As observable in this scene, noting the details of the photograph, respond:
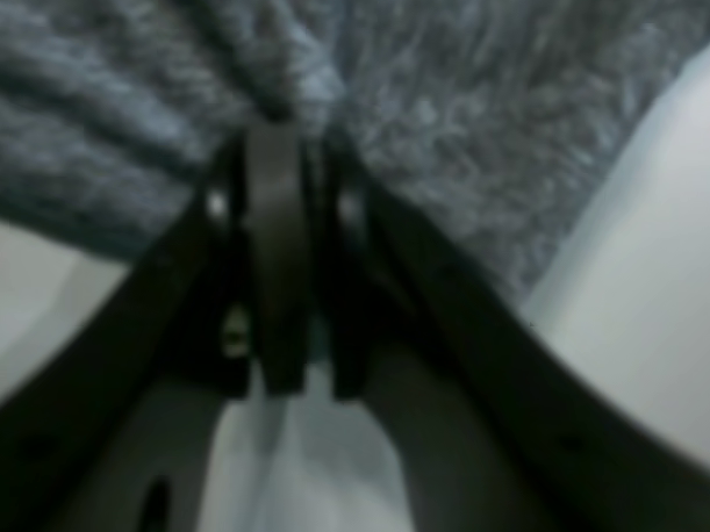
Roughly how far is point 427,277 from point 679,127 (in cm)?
8.6

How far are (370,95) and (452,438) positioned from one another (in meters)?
0.062

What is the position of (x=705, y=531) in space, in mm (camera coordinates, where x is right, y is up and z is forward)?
(27, -20, 52)

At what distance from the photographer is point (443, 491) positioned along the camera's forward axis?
75 millimetres

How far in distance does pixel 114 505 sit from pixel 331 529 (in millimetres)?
75

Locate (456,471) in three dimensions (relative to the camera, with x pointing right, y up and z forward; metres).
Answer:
(0.011, -0.022, 0.071)

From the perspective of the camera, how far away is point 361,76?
10.9 centimetres

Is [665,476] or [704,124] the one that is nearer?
[665,476]

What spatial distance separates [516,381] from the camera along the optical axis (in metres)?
0.066

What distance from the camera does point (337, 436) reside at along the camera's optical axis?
4.93 inches

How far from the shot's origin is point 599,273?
0.442ft

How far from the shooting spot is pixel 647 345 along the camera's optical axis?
5.43 inches

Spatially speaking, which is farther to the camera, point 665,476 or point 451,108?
point 451,108

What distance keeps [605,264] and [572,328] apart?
1.5cm

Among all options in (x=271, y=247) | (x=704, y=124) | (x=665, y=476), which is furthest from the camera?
(x=704, y=124)

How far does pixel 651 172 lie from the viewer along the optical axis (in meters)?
0.135

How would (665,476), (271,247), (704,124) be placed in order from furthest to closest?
1. (704,124)
2. (271,247)
3. (665,476)

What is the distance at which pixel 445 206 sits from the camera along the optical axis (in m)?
0.109

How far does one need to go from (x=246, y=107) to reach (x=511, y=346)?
0.061m

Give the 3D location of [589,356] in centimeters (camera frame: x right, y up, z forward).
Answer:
(4.7, -1.8, 13.5)

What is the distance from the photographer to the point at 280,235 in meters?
0.096

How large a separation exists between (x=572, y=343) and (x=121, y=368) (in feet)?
0.319

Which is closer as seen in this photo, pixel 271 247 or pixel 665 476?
pixel 665 476
